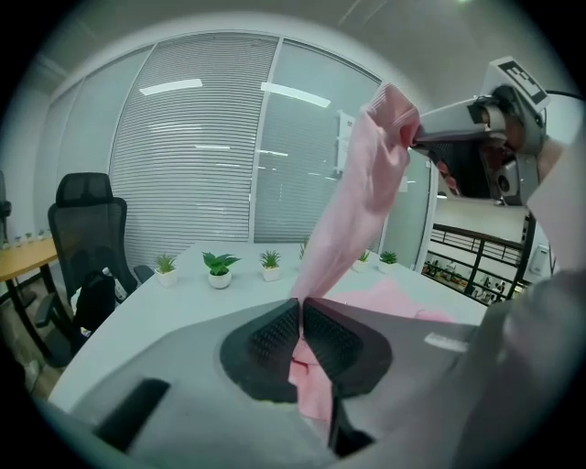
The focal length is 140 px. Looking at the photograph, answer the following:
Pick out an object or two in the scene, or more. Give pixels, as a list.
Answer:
- shirt (361,192)

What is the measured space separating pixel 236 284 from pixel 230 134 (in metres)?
0.801

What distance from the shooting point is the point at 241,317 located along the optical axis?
74 mm

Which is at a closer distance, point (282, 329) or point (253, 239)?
point (282, 329)

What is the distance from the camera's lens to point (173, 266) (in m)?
0.310

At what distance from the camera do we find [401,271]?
1.667 ft

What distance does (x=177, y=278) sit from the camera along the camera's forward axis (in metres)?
0.315

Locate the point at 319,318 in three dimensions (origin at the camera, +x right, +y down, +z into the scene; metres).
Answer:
(0.015, 0.061, 0.087)

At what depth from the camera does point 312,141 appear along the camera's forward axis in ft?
2.661

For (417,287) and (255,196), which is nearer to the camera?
(417,287)

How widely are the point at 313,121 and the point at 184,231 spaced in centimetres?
107.8

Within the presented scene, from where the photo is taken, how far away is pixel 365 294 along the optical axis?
36.2cm

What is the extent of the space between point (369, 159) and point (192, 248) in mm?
762

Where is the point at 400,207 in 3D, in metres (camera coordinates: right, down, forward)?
(1.157, -0.271, 1.337)

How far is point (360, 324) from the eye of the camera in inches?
2.53

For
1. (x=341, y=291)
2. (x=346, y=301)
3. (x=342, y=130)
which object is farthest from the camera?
(x=342, y=130)

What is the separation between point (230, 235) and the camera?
778 mm

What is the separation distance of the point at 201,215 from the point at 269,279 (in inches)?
24.01
